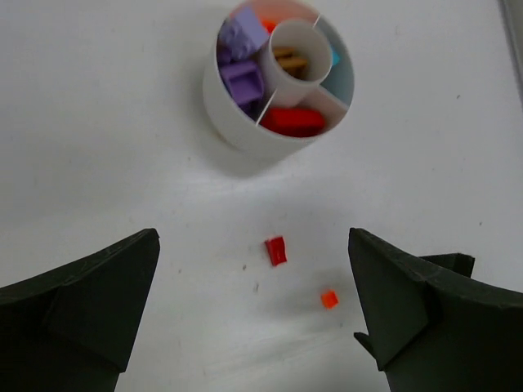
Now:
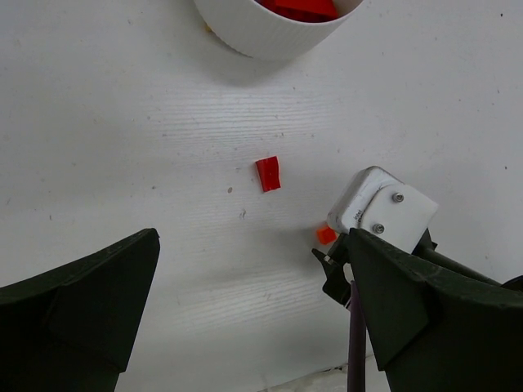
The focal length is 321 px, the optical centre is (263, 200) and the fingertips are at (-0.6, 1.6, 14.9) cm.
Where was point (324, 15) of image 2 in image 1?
[314, 126]
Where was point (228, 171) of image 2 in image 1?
[241, 251]
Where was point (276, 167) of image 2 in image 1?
[282, 244]
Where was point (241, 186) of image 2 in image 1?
[253, 263]
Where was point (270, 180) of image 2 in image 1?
[278, 256]
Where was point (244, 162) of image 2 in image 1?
[254, 242]
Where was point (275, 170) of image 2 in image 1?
[282, 247]
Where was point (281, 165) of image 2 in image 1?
[286, 242]
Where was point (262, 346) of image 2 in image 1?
out of view
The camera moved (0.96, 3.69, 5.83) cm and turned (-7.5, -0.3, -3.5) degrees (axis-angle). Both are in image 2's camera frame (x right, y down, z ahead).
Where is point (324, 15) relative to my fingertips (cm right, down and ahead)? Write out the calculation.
Match in image 1: (314, 126)
Lens distortion: small
With the camera's turn undone = (314, 126) rotated by (7.5, 0.3, 3.5) degrees = (324, 84)
Disparity in y = 84 - 15 = 69 px
Pixels from centre = 84 - 200 = -116 px
Depth = (focal length * move down - pixels from centre * move ahead) / disparity = (321 * 3.69 - (-116) * 5.83) / 69 = (1184.49 - (-676.28)) / 69 = 1860.77 / 69 = 27.0 cm
Right of the camera ~ 5.2 cm
Down from the camera ~ -15.7 cm
Offset = (right, down, depth) - fingertips = (5.2, -15.7, 27.0) - (-0.6, 1.6, 14.9) = (5.8, -17.3, 12.1) cm
Between the fingers? no
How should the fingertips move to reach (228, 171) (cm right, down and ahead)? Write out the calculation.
Match in image 1: (241, 251)
Lens distortion: small
With the camera's turn undone = (241, 251) rotated by (7.5, 0.3, 3.5) degrees = (241, 207)
Disparity in y = 207 - 171 = 36 px
Pixels from centre = 207 - 200 = 7 px
Depth = (focal length * move down - pixels from centre * move ahead) / disparity = (321 * 3.69 - 7 * 5.83) / 36 = (1184.49 - 40.81) / 36 = 1143.68 / 36 = 31.8 cm
Right of the camera = (x - centre x) * depth / focal length = (228 - 263) * 31.8 / 321 = -3.5 cm
Down from the camera = (y - centre y) * depth / focal length = (171 - 200) * 31.8 / 321 = -2.9 cm
Offset = (right, down, depth) - fingertips = (-3.5, -2.9, 31.8) - (-0.6, 1.6, 14.9) = (-2.9, -4.5, 16.9) cm
Between the fingers? no
